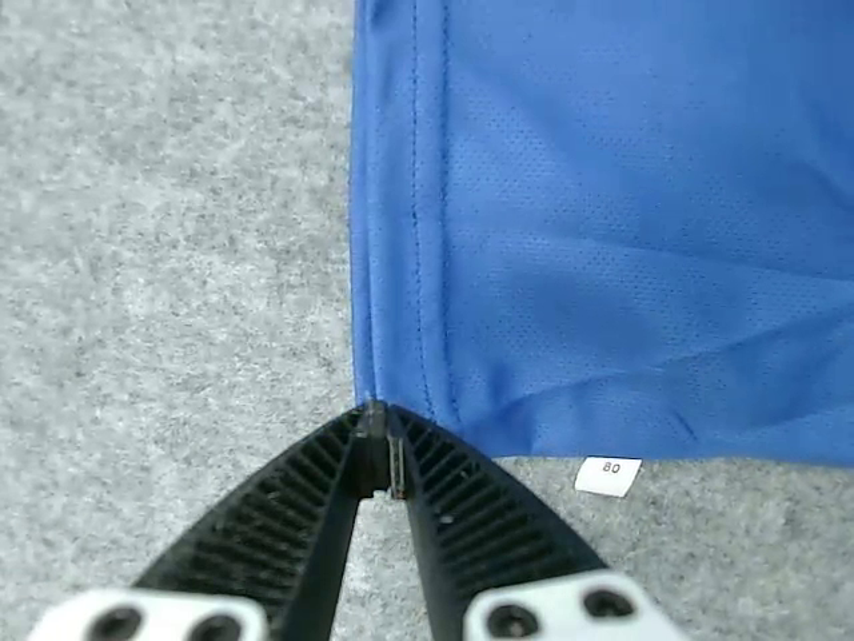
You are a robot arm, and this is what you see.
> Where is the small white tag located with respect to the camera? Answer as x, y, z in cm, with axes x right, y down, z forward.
(5.3, 4.3, 16.5)
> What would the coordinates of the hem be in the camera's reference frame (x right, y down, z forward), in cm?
(-0.3, -1.2, 14.3)
